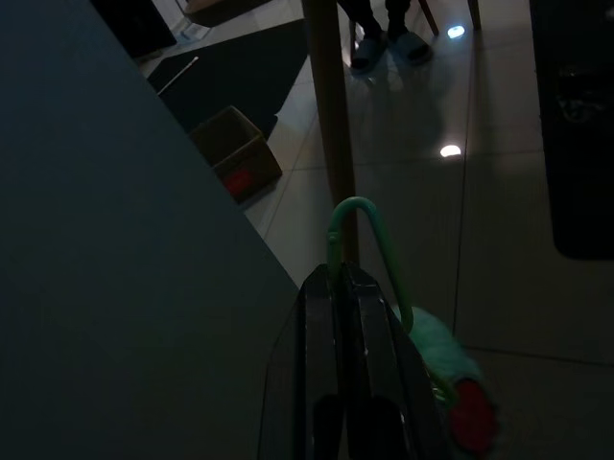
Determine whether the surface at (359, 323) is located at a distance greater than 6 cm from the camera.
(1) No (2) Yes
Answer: 2
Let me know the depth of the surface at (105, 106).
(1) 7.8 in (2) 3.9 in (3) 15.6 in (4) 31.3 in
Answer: 3
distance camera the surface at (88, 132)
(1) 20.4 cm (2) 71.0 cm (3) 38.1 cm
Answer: 3
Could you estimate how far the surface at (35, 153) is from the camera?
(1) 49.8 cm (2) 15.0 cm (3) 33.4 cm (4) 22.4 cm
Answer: 3
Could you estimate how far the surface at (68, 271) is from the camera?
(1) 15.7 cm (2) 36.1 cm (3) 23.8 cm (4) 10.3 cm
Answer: 2
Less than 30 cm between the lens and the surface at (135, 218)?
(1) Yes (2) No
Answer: 2
